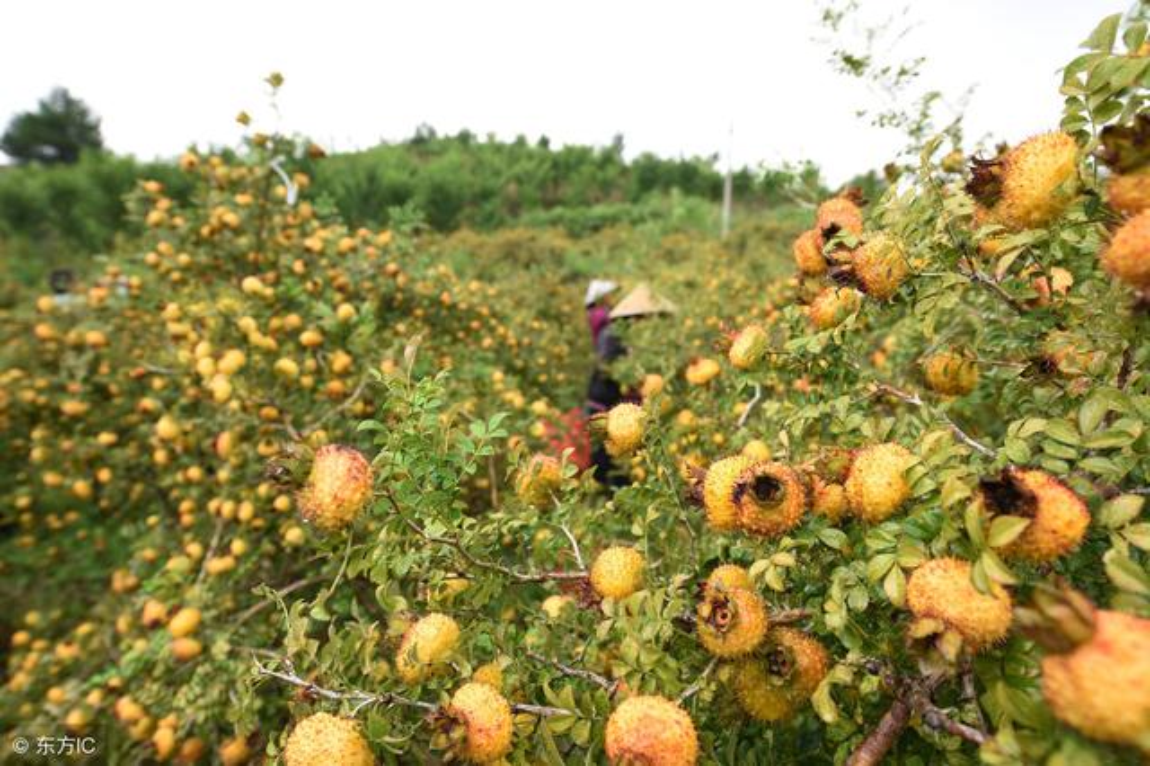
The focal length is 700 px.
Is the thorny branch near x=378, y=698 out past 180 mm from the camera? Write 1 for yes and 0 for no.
1
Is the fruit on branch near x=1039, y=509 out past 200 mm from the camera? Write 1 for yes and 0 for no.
1
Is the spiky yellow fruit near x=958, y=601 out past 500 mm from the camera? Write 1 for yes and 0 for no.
0
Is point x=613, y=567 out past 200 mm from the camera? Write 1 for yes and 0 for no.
1
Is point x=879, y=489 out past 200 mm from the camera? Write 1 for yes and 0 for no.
1
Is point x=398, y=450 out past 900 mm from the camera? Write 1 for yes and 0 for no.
0
